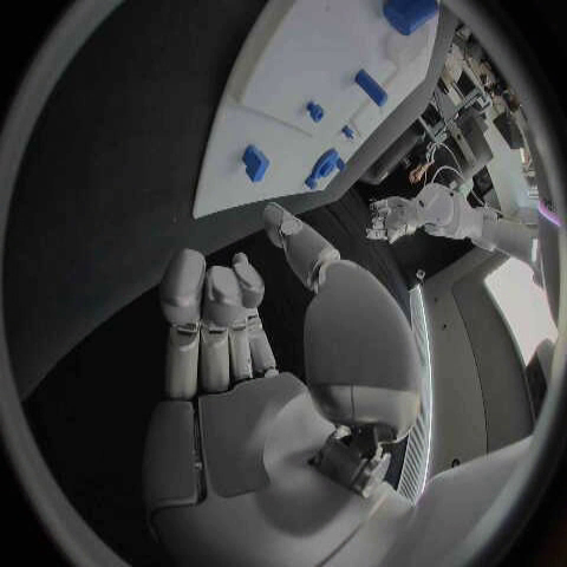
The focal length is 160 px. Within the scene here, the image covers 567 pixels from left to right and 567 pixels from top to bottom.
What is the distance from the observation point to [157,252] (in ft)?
0.560

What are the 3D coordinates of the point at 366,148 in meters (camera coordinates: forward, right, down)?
(0.378, 0.270, -0.331)

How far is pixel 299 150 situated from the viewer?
19.6 centimetres

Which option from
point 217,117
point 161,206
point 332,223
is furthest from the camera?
point 332,223

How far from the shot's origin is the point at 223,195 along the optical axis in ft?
0.573

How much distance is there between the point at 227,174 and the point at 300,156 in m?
0.123

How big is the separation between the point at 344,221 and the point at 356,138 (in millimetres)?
1462

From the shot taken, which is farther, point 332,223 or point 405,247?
point 405,247

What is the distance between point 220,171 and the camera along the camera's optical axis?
14.0 centimetres

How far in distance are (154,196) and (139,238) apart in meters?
0.046

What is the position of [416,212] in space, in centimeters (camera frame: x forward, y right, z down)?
(30.3, 35.4, -14.6)

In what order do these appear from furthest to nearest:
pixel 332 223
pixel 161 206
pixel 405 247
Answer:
pixel 405 247
pixel 332 223
pixel 161 206

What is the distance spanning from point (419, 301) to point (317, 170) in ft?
11.271

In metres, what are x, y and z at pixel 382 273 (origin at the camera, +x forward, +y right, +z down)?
(1.858, 1.374, -0.098)

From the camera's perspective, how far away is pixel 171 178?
0.372 feet

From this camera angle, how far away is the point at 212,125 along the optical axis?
0.100 m

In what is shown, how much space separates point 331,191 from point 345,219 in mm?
1203

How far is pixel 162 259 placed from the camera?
0.188 metres

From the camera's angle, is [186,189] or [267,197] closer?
[186,189]

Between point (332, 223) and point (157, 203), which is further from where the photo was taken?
point (332, 223)

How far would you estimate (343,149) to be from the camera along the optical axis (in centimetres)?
27.8

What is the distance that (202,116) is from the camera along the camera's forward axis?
0.089 m

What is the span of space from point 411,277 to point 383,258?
1284 millimetres
